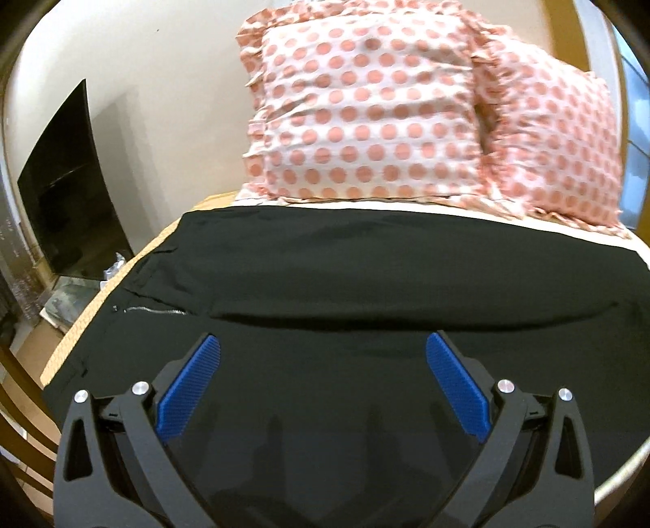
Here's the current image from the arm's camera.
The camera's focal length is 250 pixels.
What's the range from the camera to pixel 331,93?
Options: 142 millimeters | 347 millimeters | 222 millimeters
Answer: 347 millimeters
Depth estimate for pixel 385,86, please.
Options: 176 millimeters | 95 millimeters | 325 millimeters | 601 millimeters
Answer: 325 millimeters
What is the direct line distance between pixel 331,93 and pixel 491,164?
Options: 1142 millimeters | 2111 millimeters | 335 millimeters | 618 millimeters
Answer: 335 millimeters
Which is nearer to us in this shot, pixel 187,339 or pixel 491,164?
Options: pixel 491,164 | pixel 187,339
Answer: pixel 187,339
Looking at this photo, what's the depth of pixel 505,206?
Options: 629 millimeters | 331 millimeters
Answer: 331 millimeters
Camera-to-pixel 345,414 range?
Options: 309 millimeters | 65 millimeters | 141 millimeters | 675 millimeters
Answer: 141 millimeters
